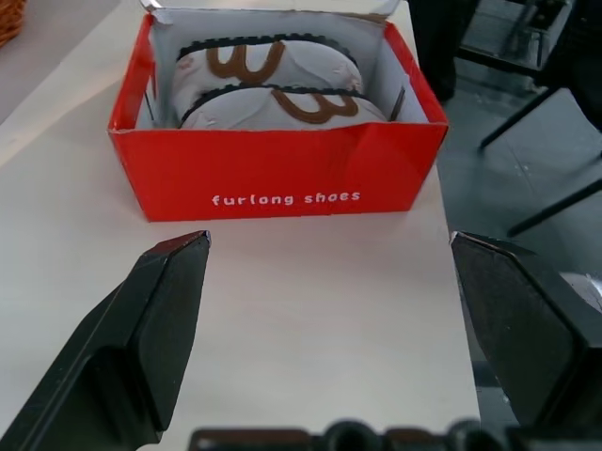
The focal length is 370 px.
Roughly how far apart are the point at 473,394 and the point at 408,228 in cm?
10.0

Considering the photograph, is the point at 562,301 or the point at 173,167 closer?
the point at 562,301

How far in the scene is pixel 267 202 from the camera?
233 mm

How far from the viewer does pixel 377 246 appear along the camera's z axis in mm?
227

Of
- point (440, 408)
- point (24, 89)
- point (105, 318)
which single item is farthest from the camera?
point (24, 89)

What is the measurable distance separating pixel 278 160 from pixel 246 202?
3.8cm

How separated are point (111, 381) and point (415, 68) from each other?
0.262 meters

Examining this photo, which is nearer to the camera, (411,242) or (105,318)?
(105,318)

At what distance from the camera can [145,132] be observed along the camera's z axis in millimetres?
188

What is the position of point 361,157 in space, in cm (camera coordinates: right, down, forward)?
(3.6, -4.0, 21.8)

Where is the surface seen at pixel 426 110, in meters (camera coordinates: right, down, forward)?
(0.081, -0.074, 0.239)

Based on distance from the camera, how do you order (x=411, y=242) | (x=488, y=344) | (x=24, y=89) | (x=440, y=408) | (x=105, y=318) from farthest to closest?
(x=24, y=89) > (x=411, y=242) > (x=440, y=408) > (x=488, y=344) > (x=105, y=318)

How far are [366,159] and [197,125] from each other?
0.111m

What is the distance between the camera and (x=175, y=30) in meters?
0.283

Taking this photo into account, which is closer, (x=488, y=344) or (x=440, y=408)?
(x=488, y=344)

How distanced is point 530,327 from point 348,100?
0.219 meters

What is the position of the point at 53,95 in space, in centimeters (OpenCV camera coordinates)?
(-21.4, -11.3, 31.8)

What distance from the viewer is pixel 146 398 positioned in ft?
0.214

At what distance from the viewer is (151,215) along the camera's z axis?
0.232 m

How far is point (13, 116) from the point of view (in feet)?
0.981

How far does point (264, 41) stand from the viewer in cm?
29.1

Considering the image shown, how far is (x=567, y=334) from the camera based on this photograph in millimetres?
61

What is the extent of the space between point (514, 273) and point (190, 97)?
24.3 centimetres
